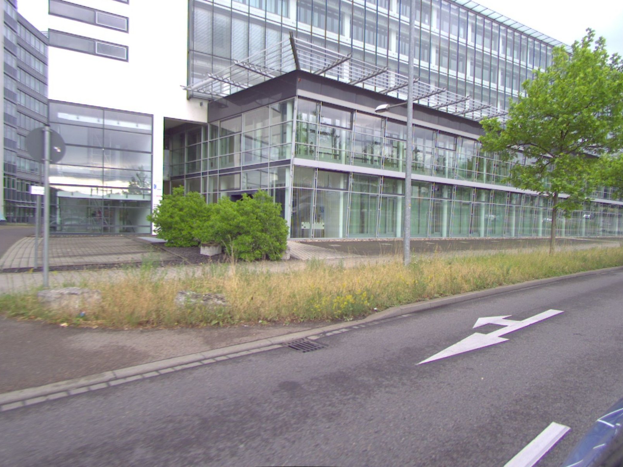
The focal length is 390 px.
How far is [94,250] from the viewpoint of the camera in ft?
47.4

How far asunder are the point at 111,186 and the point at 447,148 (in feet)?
76.1

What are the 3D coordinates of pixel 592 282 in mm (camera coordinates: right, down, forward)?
(8419, 1414, 11890)

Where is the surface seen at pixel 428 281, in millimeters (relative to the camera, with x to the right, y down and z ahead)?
(2679, 1074, 8990)

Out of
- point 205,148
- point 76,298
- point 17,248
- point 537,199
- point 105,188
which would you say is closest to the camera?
point 76,298

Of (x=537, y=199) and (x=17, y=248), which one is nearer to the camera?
(x=17, y=248)

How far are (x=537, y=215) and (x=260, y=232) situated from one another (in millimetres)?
33163

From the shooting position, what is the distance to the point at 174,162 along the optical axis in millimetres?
30655

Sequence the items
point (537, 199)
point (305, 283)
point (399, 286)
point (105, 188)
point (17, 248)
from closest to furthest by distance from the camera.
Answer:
point (305, 283) → point (399, 286) → point (17, 248) → point (105, 188) → point (537, 199)

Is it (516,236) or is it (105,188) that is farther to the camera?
(516,236)

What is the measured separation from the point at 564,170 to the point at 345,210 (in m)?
11.2

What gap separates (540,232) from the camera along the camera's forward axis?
3953 cm

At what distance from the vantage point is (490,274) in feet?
33.4

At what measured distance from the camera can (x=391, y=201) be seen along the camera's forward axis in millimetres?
27290

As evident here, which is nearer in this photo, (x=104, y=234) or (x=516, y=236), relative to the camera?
(x=104, y=234)

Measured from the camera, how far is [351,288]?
24.9 feet

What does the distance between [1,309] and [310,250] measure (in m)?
12.7

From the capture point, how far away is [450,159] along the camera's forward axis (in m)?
30.1

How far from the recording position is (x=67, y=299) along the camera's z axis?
5.90 metres

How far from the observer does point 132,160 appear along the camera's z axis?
28.4m

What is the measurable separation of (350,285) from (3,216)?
6462 centimetres

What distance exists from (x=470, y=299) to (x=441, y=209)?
22.7 meters

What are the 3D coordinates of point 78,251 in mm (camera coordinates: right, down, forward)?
(-8776, 635, 14275)
